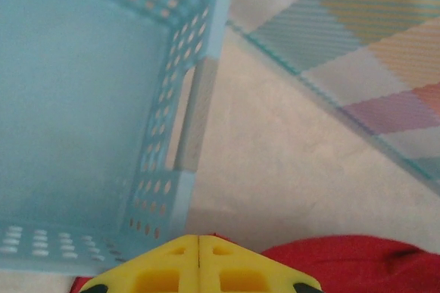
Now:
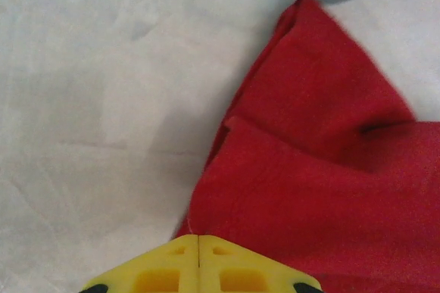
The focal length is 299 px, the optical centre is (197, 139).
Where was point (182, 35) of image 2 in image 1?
[10, 286]
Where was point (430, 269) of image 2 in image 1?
out of view
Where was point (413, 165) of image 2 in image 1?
out of view
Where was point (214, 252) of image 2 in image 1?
on the gripper
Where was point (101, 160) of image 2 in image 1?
out of view
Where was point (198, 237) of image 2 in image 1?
on the gripper
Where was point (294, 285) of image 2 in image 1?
on the gripper
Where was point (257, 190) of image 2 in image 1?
out of view
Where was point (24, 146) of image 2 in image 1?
out of view
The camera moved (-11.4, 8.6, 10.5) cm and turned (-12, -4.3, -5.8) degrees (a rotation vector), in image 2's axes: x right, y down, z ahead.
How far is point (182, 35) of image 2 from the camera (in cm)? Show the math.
Same point in image 1: (10, 286)
Lens distortion: small
With the camera's turn undone = (10, 286) rotated by (12, 4.3, 5.8) degrees = (42, 194)
Parallax in y = 194 − 35 = 159 px
Pixels from centre = 194 − 139 = 55 px
Depth = (focal length × move down − pixels from centre × move ahead) / parallax = (299 × 8.6 − 55 × 10.5) / 159 = (2571.4 − 577.5) / 159 = 1993.9 / 159 = 12.5 cm
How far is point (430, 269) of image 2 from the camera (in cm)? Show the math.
Same point in image 1: out of view, so can't triangulate
Estimated depth ≈ 15.8 cm
